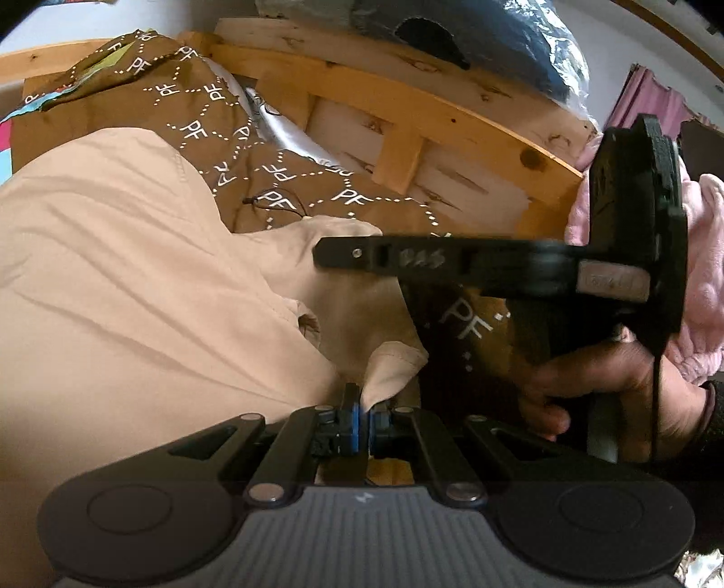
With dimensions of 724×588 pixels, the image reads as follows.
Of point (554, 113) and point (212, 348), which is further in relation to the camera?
point (554, 113)

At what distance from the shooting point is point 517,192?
0.34m

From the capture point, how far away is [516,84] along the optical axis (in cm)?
29.0

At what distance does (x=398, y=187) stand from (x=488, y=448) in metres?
0.38

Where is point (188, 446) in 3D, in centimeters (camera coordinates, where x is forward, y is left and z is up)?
(7.4, 4.6, -3.4)

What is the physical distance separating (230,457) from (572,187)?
0.37m

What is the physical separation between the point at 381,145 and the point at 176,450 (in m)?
0.42

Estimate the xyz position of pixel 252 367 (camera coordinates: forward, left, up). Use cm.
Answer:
(14.3, 5.1, -2.4)

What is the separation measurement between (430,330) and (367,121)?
0.32 metres

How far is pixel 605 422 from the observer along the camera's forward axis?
0.12 metres

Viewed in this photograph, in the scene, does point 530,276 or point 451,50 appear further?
point 451,50

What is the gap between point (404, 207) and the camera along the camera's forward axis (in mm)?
289

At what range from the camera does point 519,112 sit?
31.1 cm

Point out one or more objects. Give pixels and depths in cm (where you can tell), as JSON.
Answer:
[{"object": "beige garment", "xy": [113, 271]}, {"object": "brown cover", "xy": [217, 99], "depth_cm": 33.9}]

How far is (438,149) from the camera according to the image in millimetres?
365

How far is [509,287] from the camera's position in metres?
0.10

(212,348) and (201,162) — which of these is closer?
(212,348)

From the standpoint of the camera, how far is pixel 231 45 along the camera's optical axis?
1.418 ft
